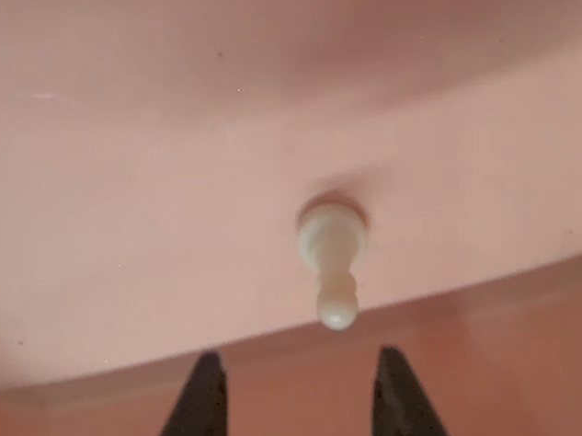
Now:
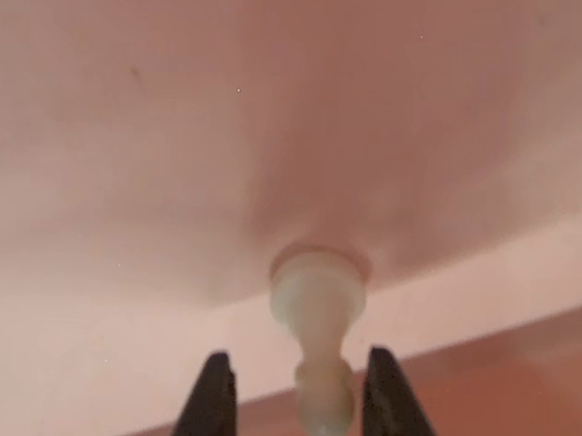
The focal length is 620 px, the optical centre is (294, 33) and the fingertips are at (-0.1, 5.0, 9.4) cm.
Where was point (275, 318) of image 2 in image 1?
[300, 252]
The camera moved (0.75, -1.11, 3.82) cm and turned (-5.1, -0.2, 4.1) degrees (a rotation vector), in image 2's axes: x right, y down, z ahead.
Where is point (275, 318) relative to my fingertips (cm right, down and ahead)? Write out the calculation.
Match in image 1: (300, 252)
Lens distortion: small
With the camera's turn undone = (300, 252) rotated by (5.1, 0.2, -4.1) degrees = (315, 191)
Parallax in y = 191 - 318 = -127 px
Pixels from centre = 191 - 33 = 158 px
Depth = (focal length · move down - pixels from centre · move ahead) / parallax = (620 · (-1.11) - 158 · 3.82) / (-127) = (-688.2 - 603.56) / (-127) = -1291.76 / (-127) = 10.2 cm
Right of the camera ≈ -0.3 cm
Down from the camera ≈ 4.4 cm
Offset = (right, down, depth) - fingertips = (-0.3, 4.4, 10.2) - (-0.1, 5.0, 9.4) = (-0.2, -0.6, 0.8) cm
Between the fingers? maybe
